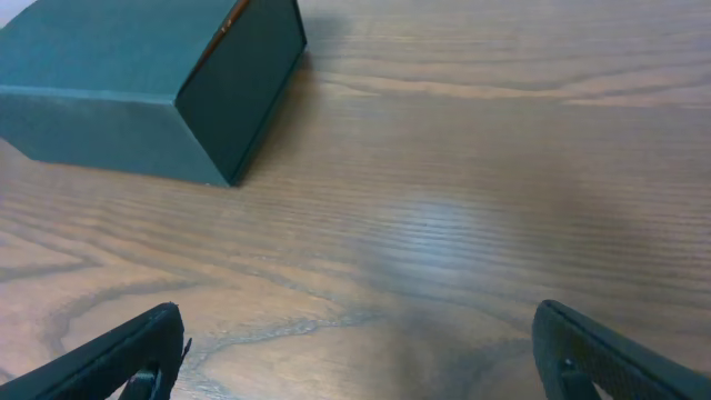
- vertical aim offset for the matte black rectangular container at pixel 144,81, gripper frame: 4.7 cm up
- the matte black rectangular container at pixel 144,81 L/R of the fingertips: left
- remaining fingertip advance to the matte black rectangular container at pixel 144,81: 14.2 cm
